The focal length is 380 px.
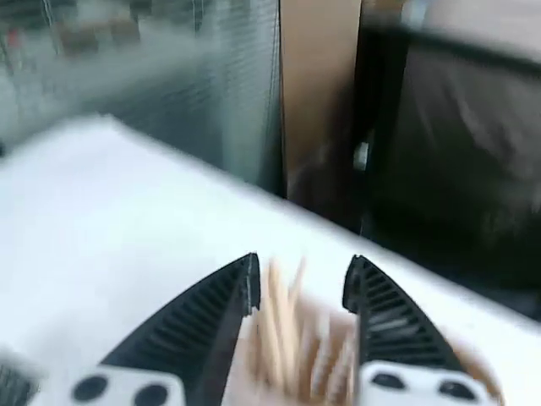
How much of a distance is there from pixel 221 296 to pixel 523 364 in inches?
15.85

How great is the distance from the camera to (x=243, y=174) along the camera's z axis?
1.269 metres

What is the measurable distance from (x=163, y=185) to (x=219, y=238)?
0.452ft

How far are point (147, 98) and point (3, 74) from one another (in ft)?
0.947

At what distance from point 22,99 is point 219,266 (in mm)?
467

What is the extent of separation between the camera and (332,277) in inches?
17.97

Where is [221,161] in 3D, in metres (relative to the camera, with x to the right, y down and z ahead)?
(-0.174, -0.125, 1.154)

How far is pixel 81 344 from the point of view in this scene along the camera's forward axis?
38.0 centimetres

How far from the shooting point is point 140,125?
856 millimetres

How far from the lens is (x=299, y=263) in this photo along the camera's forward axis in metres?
0.470

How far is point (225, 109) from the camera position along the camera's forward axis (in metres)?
1.081

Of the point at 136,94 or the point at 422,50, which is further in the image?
the point at 136,94

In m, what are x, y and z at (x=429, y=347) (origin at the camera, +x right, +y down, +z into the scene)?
(0.035, 0.033, 0.088)

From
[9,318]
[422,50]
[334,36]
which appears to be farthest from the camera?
[334,36]

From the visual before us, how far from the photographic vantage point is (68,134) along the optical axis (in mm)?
652

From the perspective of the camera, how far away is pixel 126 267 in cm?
45.3

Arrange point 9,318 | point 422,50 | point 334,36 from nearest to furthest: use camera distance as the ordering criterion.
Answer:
point 9,318
point 422,50
point 334,36

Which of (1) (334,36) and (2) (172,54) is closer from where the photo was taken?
(2) (172,54)

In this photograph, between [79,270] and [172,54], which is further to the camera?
[172,54]

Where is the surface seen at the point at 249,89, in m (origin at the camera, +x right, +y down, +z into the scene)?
(-0.087, -0.337, 1.128)

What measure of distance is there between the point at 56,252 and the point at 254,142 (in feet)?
2.800

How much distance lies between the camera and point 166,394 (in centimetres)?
7.2

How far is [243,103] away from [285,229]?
27.97 inches
